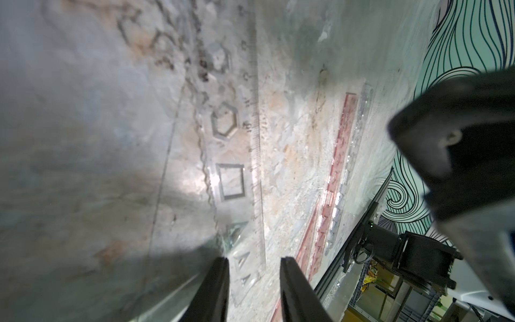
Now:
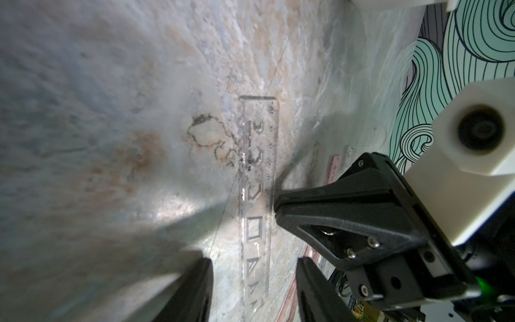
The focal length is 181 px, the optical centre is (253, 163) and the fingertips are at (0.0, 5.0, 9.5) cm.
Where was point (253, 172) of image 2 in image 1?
[215, 88]
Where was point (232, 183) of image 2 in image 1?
[178, 103]
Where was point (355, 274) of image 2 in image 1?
[379, 239]
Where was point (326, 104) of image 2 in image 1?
[336, 6]
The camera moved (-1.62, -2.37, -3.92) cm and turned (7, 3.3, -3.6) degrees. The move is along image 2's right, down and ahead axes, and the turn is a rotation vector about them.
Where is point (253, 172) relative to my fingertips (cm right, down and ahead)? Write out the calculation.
Match in image 1: (215, 88)
Lens distortion: small
Corrected for the turn = (215, 88) rotated by (-7, -3.3, 3.6) degrees = (210, 110)
Disparity in y = 110 - 172 = -62 px
Pixels from centre = 110 - 163 = -53 px
Depth = (focal length * move down - pixels from centre * move ahead) / disparity = (181 * (-2.37) - (-53) * (-3.92)) / (-62) = (-428.97 - 207.76) / (-62) = -636.73 / (-62) = 10.3 cm
Right of the camera = (x - centre x) * depth / focal length = (253 - 253) * 10.3 / 181 = 0.0 cm
Down from the camera = (y - centre y) * depth / focal length = (172 - 163) * 10.3 / 181 = 0.5 cm
Offset = (right, down, depth) - fingertips = (0.0, 0.5, 10.3) - (0.0, 5.0, 9.5) = (0.0, -4.5, 0.8) cm
Between the fingers? no
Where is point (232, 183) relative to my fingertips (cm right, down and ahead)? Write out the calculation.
Match in image 1: (178, 103)
Lens distortion: small
Corrected for the turn = (178, 103) rotated by (-7, -3.3, 3.6) degrees = (172, 121)
Disparity in y = 121 - 183 = -62 px
Pixels from centre = 121 - 163 = -42 px
Depth = (focal length * move down - pixels from centre * move ahead) / disparity = (181 * (-2.37) - (-42) * (-3.92)) / (-62) = (-428.97 - 164.64) / (-62) = -593.61 / (-62) = 9.6 cm
Right of the camera = (x - centre x) * depth / focal length = (232 - 253) * 9.6 / 181 = -1.1 cm
Down from the camera = (y - centre y) * depth / focal length = (183 - 163) * 9.6 / 181 = 1.1 cm
Offset = (right, down, depth) - fingertips = (-1.1, 1.1, 9.6) - (0.0, 5.0, 9.5) = (-1.1, -3.9, 0.1) cm
Between the fingers? no
